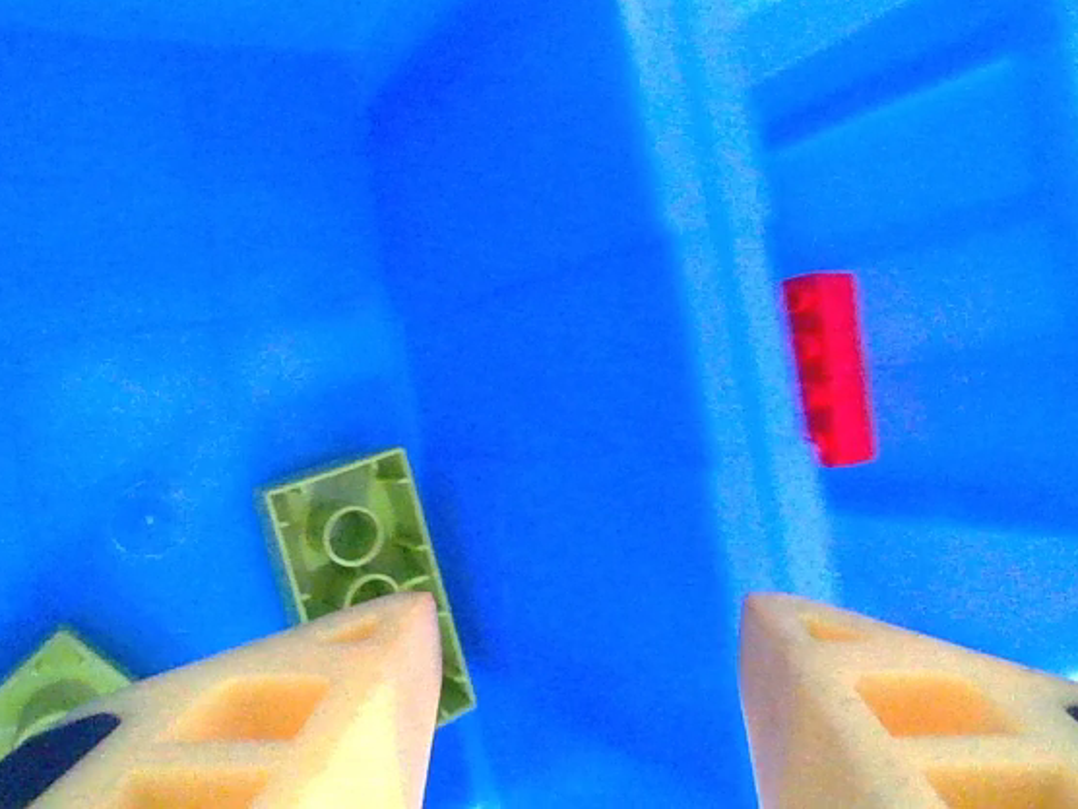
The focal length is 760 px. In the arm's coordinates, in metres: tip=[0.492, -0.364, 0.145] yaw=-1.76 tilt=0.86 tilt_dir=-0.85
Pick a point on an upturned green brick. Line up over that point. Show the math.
Upturned green brick: at (351, 548)
Spot straight below the gripper: (334, 568)
Error right in the picture ≈ 0.004 m
Error up in the picture ≈ 0.004 m
Picture right, in the arm's axes = (cos(yaw), sin(yaw)) = (cos(-1.76), sin(-1.76)) = (-0.188, -0.982)
Picture up, in the arm's axes = (-sin(yaw), cos(yaw)) = (0.982, -0.188)
Move = error right × picture right + error up × picture up = 0.004 × (-0.188, -0.982) + 0.004 × (0.982, -0.188) = (0.003, -0.005) m
Goal = tip + move = (0.492, -0.364) + (0.003, -0.005) = (0.495, -0.369) m
Length of the move = √(0.003² + (-0.005)²) = 0.006 m
Lined up before moving (within 0.02 m)? 0.006 < 0.02, so yes
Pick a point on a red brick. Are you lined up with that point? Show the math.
Red brick: at (826, 369)
Spot straight below the gripper: (334, 568)
Error right in the picture ≈ 0.151 m
Error up in the picture ≈ 0.054 m
Picture right, in the arm's axes = (cos(yaw), sin(yaw)) = (cos(-1.76), sin(-1.76)) = (-0.188, -0.982)
Picture up, in the arm's axes = (-sin(yaw), cos(yaw)) = (0.982, -0.188)
Move = error right × picture right + error up × picture up = 0.151 × (-0.188, -0.982) + 0.054 × (0.982, -0.188) = (0.025, -0.158) m
Goal = tip + move = (0.492, -0.364) + (0.025, -0.158) = (0.517, -0.522) m
Length of the move = √(0.025² + (-0.158)²) = 0.160 m
Lined up (within 0.02 m)? 0.160 ≥ 0.02, so no
